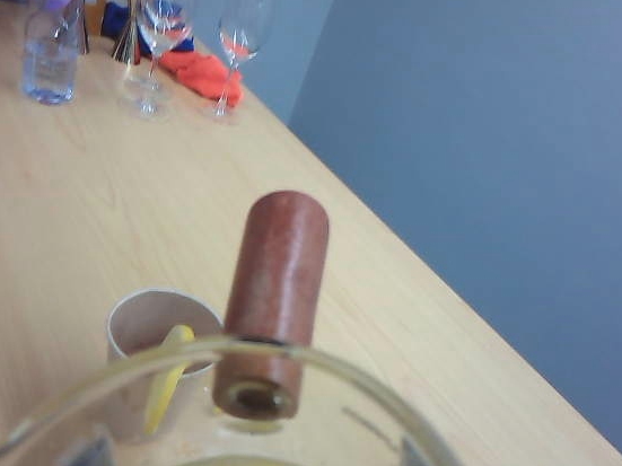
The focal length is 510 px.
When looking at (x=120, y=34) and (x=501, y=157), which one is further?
(x=501, y=157)

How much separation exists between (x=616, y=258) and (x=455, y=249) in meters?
0.56

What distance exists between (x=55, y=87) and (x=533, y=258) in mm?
1440

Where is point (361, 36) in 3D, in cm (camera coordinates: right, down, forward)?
(22.3, -86.3, 227.8)

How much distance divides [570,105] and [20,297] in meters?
1.56

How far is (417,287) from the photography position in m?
0.66

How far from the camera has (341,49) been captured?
2400 millimetres

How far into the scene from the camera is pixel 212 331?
1.157 feet

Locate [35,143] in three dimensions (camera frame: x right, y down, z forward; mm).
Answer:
(-324, -105, 608)

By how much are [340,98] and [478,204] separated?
934 millimetres

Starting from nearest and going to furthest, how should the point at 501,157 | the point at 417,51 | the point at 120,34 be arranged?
the point at 120,34
the point at 501,157
the point at 417,51

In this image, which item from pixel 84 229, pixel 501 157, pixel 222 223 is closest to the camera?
pixel 84 229

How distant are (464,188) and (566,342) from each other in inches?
23.99

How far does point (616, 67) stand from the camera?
1430mm

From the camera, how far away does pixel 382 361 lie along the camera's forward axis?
1.720 feet

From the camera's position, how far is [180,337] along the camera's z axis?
11.64 inches

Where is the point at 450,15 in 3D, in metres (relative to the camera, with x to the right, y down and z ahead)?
(0.506, -0.788, 1.882)

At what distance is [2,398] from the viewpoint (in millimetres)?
353

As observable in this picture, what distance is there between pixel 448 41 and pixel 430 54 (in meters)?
0.09

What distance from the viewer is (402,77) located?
2083 mm

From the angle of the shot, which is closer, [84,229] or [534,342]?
[84,229]

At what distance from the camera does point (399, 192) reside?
212.4cm

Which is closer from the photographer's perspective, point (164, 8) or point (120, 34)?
point (164, 8)
